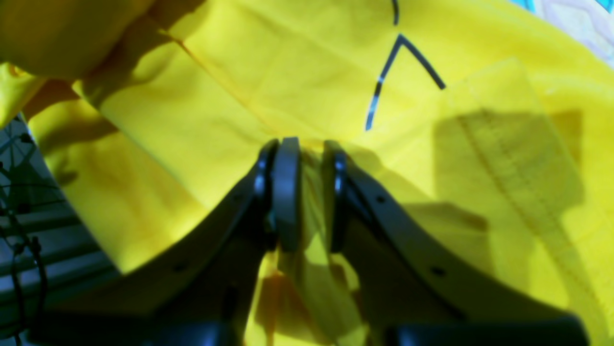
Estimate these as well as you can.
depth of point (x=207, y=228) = 7.1 cm.
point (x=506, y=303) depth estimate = 4.8 cm.
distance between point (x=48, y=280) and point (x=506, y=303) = 26.3 cm.
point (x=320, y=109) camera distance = 12.7 cm.
